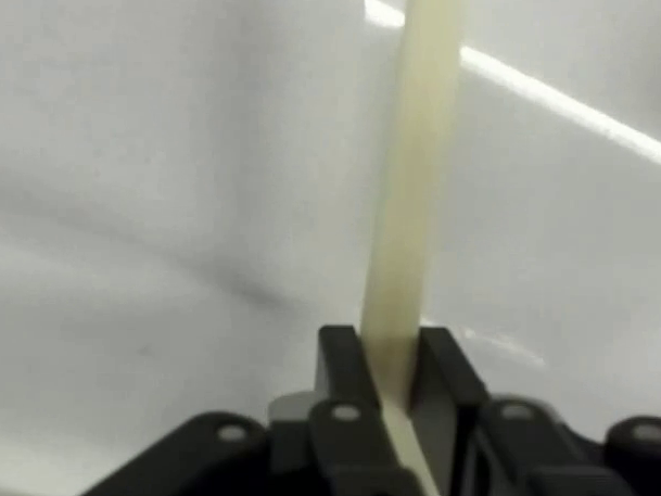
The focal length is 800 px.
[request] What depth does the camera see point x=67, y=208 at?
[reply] In camera coordinates, point x=67, y=208 has a depth of 17.6 cm.
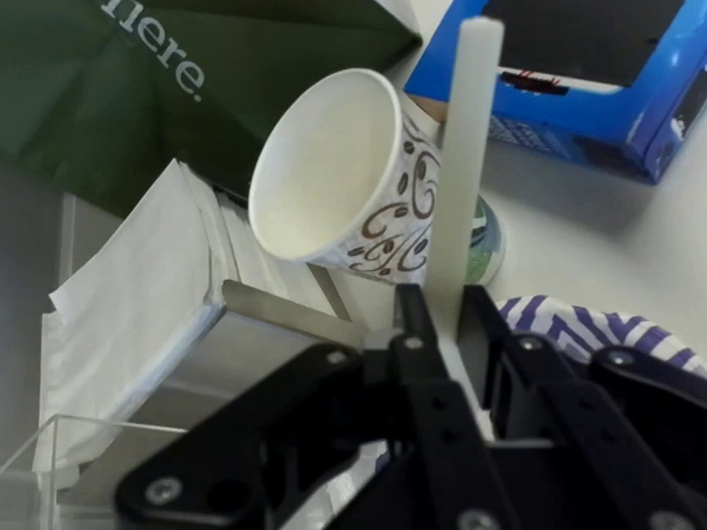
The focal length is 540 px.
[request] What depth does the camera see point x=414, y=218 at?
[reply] In camera coordinates, point x=414, y=218 has a depth of 21.8 cm.
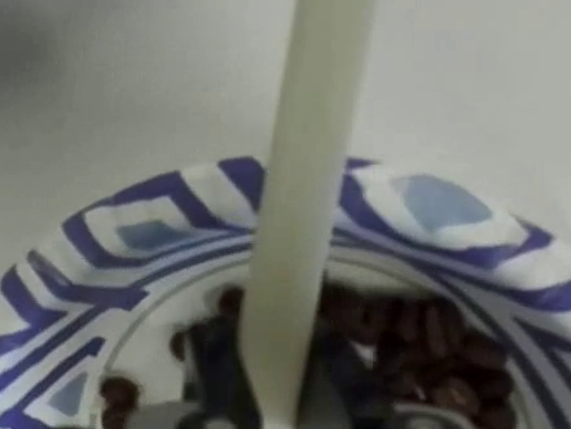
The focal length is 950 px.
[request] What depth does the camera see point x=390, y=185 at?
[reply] In camera coordinates, point x=390, y=185 has a depth of 17.2 cm.
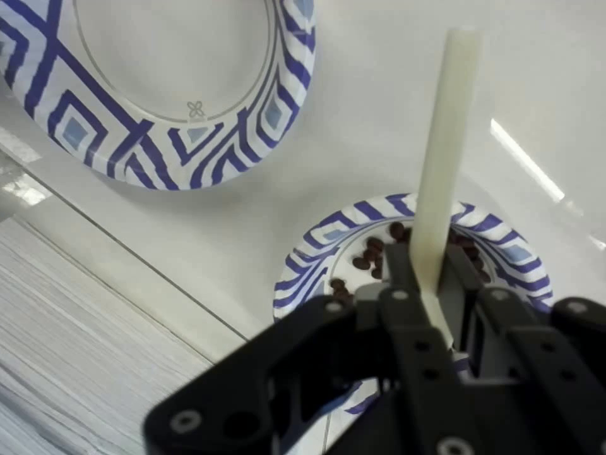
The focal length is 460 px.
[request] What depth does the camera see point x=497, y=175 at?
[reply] In camera coordinates, point x=497, y=175 has a depth of 24.0 cm.
